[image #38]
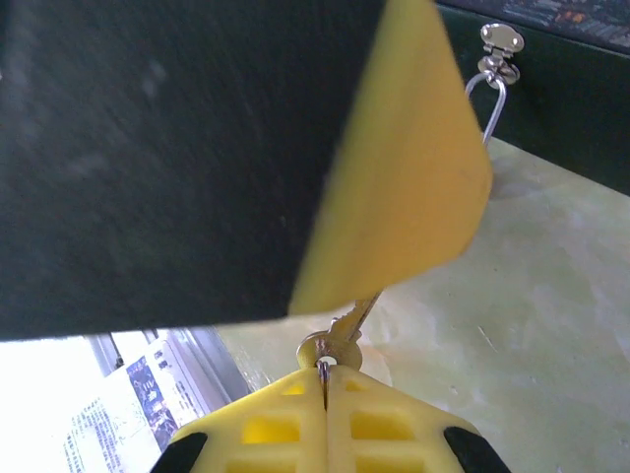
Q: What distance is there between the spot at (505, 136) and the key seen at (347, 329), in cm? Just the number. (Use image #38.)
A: 20.9
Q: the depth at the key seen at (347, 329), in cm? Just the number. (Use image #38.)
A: 9.8
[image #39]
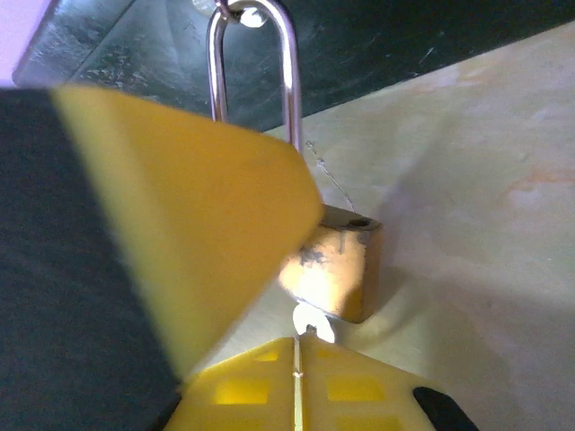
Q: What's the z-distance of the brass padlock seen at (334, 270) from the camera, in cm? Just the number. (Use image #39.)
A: 8.8
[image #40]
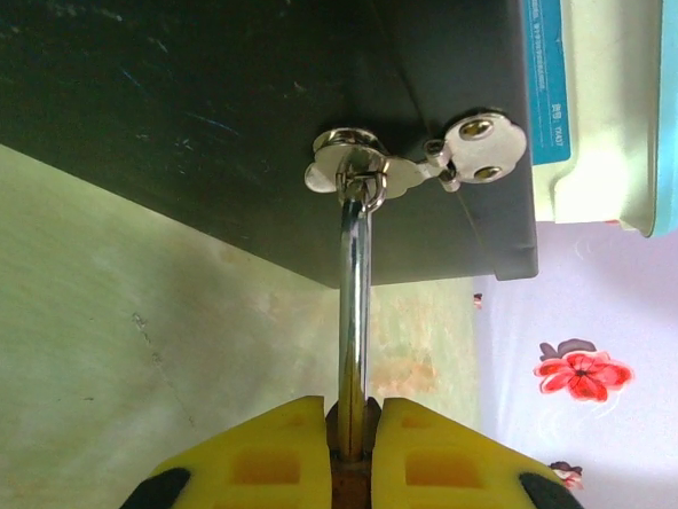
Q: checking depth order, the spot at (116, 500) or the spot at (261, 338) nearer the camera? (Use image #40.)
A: spot at (116, 500)
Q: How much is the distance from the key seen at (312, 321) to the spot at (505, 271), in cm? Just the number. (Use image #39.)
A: 5.6
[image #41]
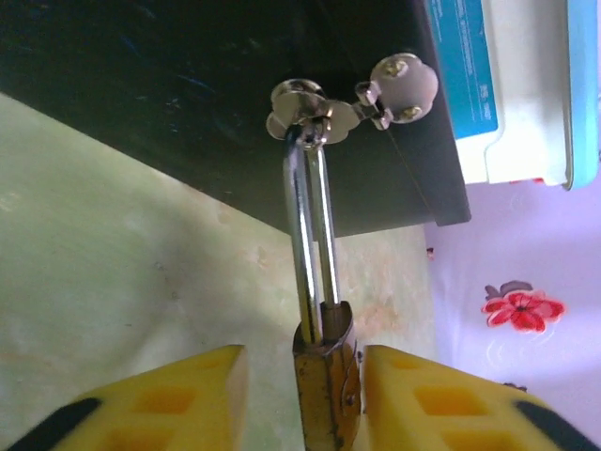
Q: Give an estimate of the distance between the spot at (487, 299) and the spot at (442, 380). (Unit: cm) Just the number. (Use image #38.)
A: 5.2
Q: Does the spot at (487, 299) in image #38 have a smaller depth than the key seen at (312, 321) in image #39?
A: no
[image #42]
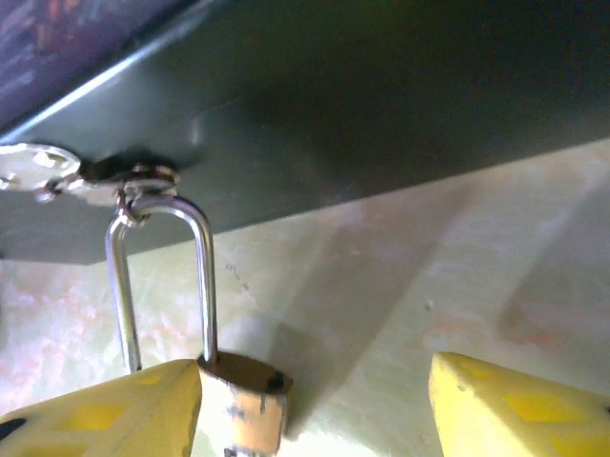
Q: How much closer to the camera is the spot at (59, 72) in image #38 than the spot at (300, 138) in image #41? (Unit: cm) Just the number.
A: 4.2
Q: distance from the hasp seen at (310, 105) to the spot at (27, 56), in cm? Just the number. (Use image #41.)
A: 5.4
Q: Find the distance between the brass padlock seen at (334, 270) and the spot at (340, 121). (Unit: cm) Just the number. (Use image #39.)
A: 6.3
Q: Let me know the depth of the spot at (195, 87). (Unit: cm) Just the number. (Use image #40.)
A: 6.5
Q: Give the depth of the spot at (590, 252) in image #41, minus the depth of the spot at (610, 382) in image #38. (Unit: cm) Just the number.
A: 41.6
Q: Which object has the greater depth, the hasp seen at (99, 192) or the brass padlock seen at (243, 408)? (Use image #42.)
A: brass padlock
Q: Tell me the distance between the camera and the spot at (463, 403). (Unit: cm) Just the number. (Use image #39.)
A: 7.6
